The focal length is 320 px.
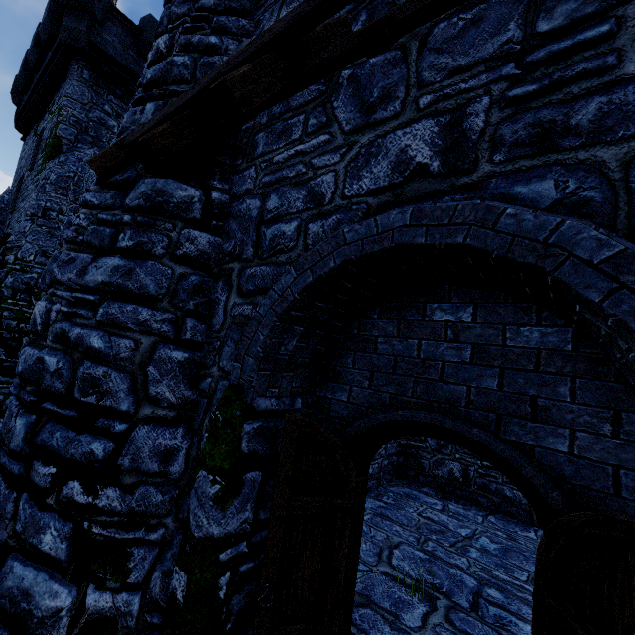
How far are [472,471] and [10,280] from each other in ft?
51.9

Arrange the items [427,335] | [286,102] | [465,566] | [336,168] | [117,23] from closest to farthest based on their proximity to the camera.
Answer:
1. [336,168]
2. [427,335]
3. [286,102]
4. [465,566]
5. [117,23]

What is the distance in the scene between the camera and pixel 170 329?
11.5ft

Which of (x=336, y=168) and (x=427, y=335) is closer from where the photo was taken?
(x=336, y=168)

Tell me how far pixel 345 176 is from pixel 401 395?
2121 mm

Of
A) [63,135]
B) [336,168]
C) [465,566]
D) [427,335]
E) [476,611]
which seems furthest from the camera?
[63,135]

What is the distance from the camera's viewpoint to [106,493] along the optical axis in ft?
10.1

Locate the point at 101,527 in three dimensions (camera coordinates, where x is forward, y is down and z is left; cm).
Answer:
(300, 198, 204)

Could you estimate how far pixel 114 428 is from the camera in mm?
3184

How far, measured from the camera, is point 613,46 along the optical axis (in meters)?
1.75

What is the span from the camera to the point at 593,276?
1554 mm

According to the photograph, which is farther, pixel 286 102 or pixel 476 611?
pixel 476 611

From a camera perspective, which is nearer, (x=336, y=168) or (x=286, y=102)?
(x=336, y=168)

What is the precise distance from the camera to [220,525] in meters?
2.78

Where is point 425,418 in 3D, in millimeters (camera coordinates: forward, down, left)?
(2836, 900, -962)

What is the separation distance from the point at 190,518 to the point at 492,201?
11.4ft

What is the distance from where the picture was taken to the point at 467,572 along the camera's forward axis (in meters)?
5.48

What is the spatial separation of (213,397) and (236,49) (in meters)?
4.46

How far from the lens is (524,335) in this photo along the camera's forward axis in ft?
8.55

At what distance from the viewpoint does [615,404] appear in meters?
2.21

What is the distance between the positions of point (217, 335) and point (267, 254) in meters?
1.06

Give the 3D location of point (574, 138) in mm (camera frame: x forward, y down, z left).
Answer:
(1784, -1006, -1447)

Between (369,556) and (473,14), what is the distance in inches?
282
